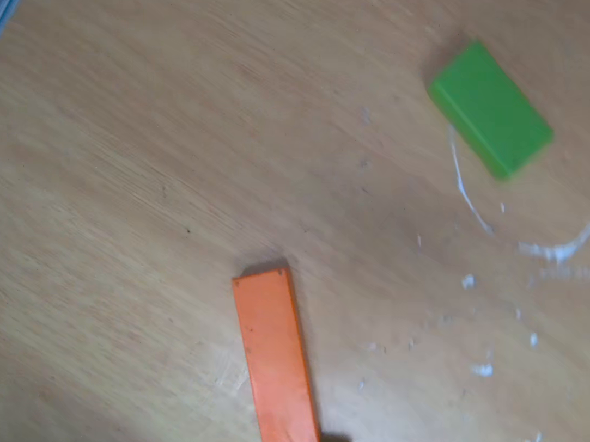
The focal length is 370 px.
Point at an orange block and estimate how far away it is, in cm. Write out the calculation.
Pixel: (264, 296)
Edge pixels: (248, 368), (305, 358)
Span in pixels = sqrt((305 - 248)^2 + (368 - 358)^2) = 58 px
Real span ≈ 2.9 cm
Depth = focal length * real span / span in pixels = 370 * 2.9 / 58 = 18.5 cm
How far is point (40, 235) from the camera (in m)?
0.200
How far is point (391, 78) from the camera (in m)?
0.195
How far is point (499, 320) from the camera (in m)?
0.198
